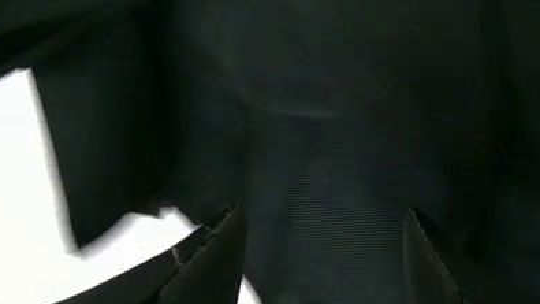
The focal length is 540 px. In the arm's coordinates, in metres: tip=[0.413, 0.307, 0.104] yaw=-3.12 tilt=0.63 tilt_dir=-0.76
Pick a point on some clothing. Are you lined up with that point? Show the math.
Clothing: at (360, 71)
Where the gripper would land if lowered vertically: (400, 143)
Error right in the picture ~ -0.015 m
Error up in the picture ~ 0.024 m
Picture right, in the arm's axes = (cos(yaw), sin(yaw)) = (cos(-3.12), sin(-3.12)) = (-1.000, -0.022)
Picture up, in the arm's axes = (-sin(yaw), cos(yaw)) = (0.022, -1.000)
Move = error right * picture right + error up * picture up = -0.015 * (-1.000, -0.022) + 0.024 * (0.022, -1.000) = (0.016, -0.024) m
Goal = tip + move = (0.413, 0.307) + (0.016, -0.024) = (0.429, 0.283) m
Distance to move = sqrt(0.016**2 + (-0.024)**2) = 0.029 m
Lined up (within 0.02 m)? 0.029 >= 0.02, so no
